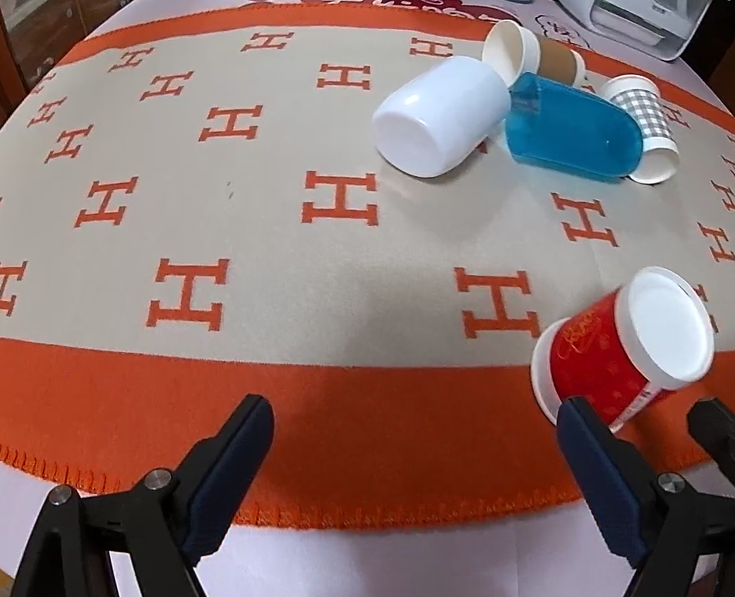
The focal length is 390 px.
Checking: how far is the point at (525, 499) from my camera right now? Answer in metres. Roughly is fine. 0.16 metres
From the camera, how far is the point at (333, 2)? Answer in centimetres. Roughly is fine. 40 centimetres
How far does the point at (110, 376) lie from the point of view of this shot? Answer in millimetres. 174 millimetres
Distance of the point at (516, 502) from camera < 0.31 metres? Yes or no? yes
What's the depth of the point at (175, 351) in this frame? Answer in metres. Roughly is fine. 0.18 metres
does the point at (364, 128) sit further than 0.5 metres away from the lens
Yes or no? no
